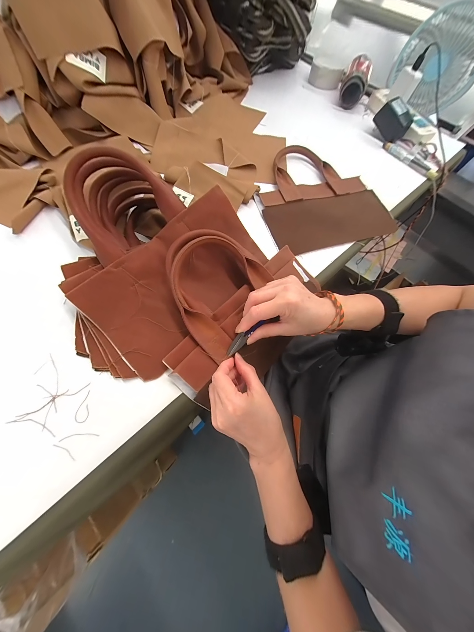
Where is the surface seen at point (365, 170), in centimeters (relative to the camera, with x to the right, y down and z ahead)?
(39.1, -44.3, 61.1)

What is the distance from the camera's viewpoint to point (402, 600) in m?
0.13

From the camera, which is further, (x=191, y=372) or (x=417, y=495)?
(x=191, y=372)

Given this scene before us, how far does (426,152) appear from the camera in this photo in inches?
18.27

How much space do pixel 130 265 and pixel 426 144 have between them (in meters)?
0.69

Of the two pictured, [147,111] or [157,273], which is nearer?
[157,273]

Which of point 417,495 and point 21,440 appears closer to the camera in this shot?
point 417,495

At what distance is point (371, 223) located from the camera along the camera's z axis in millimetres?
382

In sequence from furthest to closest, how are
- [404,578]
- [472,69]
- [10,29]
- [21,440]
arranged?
[472,69] → [10,29] → [21,440] → [404,578]

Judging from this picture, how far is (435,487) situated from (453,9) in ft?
3.00

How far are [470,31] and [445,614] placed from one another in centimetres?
108.0

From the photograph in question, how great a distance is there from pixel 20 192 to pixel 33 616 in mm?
596

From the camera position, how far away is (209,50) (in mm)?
489

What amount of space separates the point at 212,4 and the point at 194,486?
69.51 inches

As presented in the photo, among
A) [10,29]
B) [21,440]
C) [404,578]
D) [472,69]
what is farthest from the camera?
[472,69]

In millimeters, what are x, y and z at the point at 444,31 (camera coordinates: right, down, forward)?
(482, -662, 467)

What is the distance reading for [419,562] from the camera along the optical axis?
128mm

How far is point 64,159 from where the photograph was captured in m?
0.40

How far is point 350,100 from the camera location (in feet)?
1.67

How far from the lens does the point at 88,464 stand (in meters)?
0.23

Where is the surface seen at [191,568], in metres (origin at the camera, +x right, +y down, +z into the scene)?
(-0.194, 1.073, 0.853)

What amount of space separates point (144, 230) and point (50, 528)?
40.3 centimetres

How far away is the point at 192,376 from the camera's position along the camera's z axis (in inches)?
10.18
